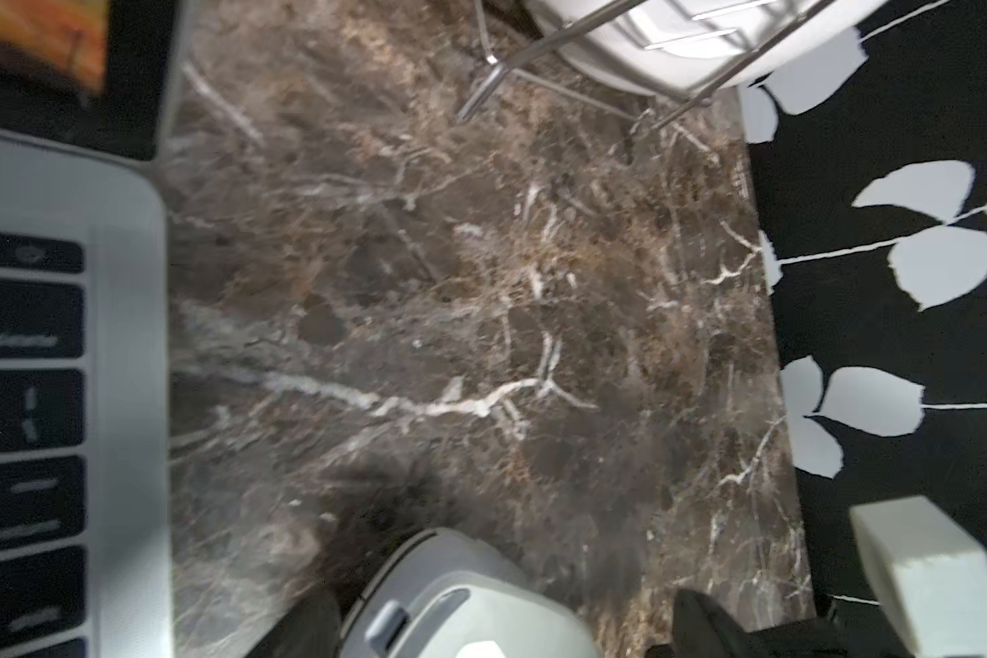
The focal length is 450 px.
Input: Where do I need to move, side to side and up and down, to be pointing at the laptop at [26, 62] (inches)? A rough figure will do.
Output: 4 inches to the left, 4 inches up
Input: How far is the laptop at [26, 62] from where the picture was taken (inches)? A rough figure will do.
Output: 3 inches
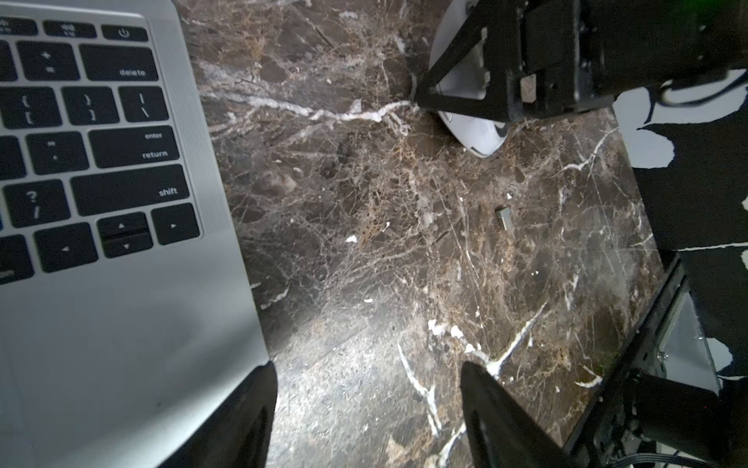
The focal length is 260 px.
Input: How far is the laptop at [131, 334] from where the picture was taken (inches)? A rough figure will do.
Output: 5 inches
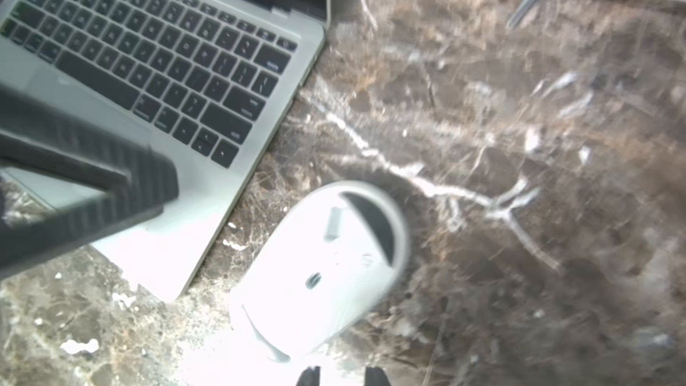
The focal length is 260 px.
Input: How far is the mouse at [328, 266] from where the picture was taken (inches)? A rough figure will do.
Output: 5 inches
